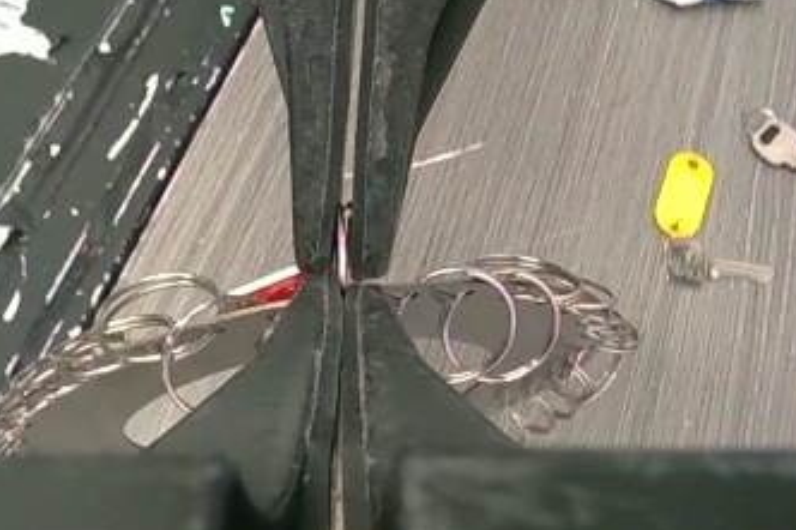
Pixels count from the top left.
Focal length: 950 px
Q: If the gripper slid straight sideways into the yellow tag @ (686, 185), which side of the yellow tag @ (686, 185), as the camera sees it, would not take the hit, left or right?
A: right
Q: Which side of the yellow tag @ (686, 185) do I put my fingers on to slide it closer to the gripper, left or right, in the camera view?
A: right
